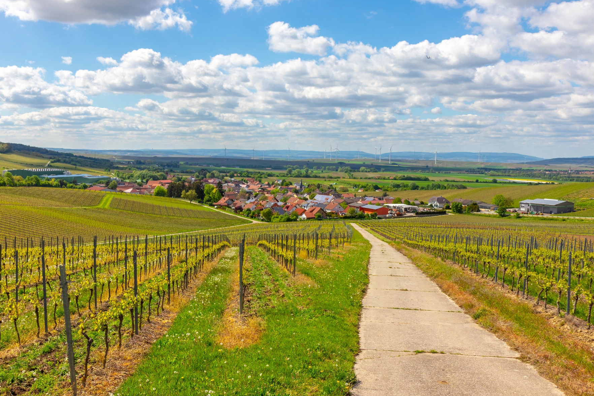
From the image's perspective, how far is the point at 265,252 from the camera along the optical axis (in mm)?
33004

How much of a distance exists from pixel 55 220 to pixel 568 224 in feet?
301

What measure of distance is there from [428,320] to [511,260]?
48.6 ft

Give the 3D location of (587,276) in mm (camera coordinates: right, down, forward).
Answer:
(14141, 3836, 18692)

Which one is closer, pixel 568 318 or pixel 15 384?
pixel 15 384

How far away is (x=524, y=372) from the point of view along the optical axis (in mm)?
8958

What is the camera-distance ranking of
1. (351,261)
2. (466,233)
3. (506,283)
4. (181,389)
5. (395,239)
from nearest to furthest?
(181,389)
(506,283)
(351,261)
(466,233)
(395,239)

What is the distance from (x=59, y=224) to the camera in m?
58.9

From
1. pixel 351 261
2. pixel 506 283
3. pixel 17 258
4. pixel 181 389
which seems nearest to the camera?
pixel 181 389

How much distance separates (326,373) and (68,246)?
3529cm

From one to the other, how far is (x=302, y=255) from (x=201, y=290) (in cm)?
1423

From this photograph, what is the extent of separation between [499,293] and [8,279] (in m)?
22.6

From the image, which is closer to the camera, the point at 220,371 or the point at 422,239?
the point at 220,371

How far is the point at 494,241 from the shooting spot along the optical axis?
4219 centimetres

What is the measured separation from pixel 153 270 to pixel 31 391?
528 inches

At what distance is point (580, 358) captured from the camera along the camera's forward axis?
942 cm

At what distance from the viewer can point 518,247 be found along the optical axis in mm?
29713

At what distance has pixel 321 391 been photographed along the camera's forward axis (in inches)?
302

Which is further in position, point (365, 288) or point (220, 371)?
point (365, 288)

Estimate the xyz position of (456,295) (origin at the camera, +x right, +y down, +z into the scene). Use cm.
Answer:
(722, 445, 1741)

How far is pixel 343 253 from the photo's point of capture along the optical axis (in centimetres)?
3220

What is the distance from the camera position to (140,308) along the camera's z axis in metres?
12.1

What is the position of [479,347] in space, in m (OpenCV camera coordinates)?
(5.12, 4.20, 10.75)
